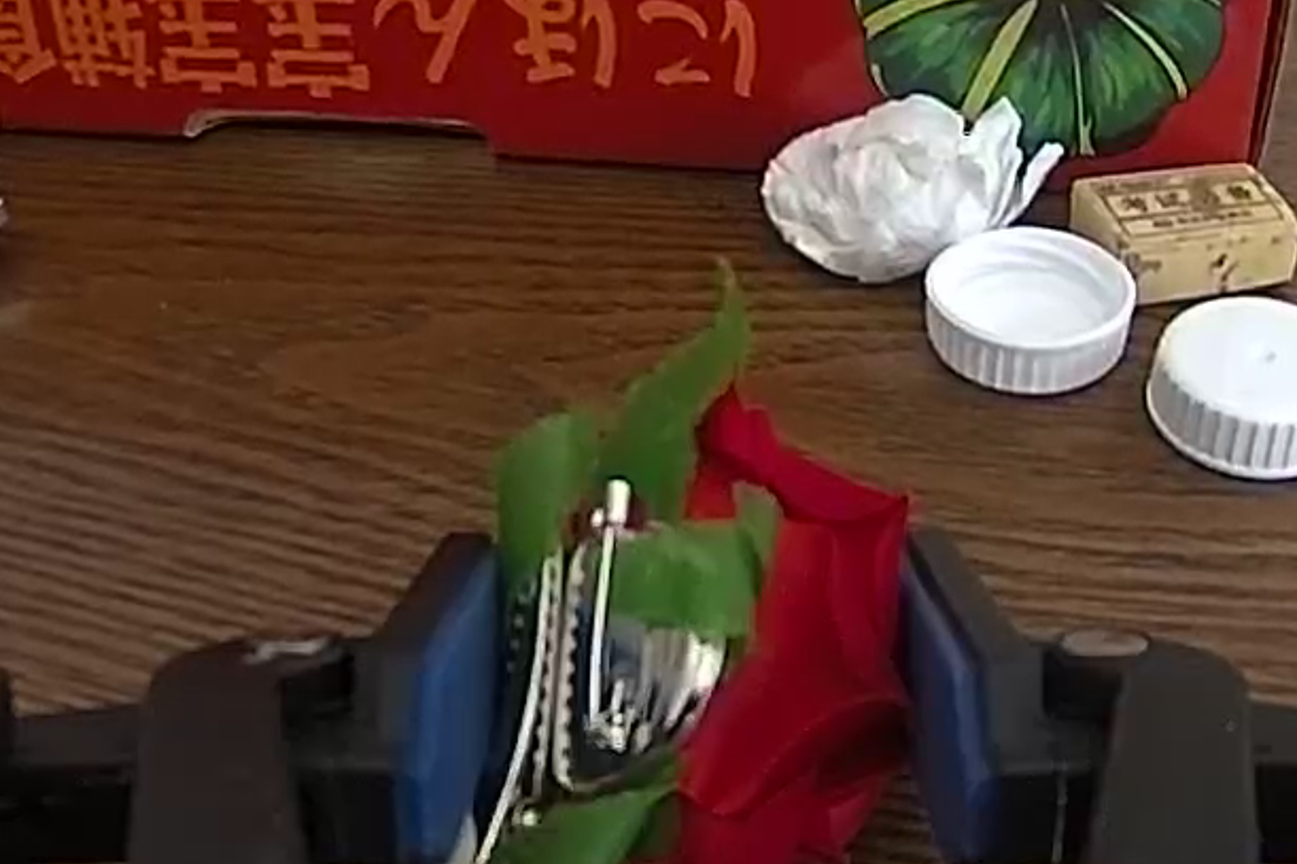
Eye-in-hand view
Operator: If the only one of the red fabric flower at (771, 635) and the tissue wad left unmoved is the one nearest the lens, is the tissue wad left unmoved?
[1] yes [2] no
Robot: [2] no
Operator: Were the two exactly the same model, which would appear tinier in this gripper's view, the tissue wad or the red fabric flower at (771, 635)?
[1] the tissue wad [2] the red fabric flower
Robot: [1] the tissue wad
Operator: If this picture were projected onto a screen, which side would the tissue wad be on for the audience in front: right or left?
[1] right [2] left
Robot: [1] right
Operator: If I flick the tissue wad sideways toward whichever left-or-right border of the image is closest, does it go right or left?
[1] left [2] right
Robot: [2] right
